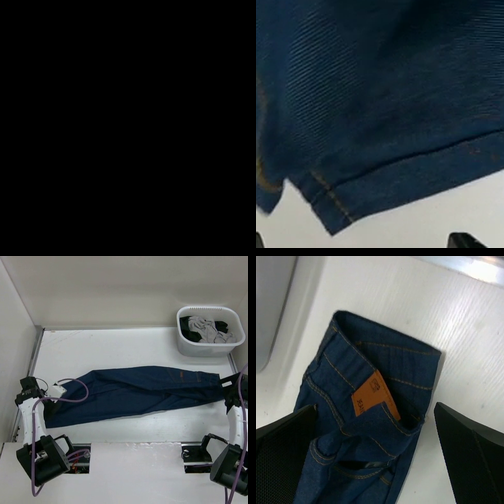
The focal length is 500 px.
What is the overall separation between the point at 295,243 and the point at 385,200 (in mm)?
70

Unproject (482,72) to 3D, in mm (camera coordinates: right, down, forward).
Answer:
(35, -17, 174)

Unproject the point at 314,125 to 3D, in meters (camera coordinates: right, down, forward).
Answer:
(-0.023, 0.001, 0.171)

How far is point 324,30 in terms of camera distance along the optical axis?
170 millimetres

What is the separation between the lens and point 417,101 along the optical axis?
19.0cm

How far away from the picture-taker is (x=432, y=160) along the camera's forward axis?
0.206 meters

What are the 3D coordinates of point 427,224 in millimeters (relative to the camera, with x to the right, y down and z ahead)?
(23, 48, 234)

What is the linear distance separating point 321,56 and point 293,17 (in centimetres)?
1.7

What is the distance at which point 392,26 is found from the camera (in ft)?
0.574

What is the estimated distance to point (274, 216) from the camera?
0.839 ft

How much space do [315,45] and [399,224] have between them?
10.5cm

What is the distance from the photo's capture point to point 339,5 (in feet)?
0.554

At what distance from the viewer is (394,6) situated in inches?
6.71

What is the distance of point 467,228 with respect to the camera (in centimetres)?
23.0

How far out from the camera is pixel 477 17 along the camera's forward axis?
164 millimetres
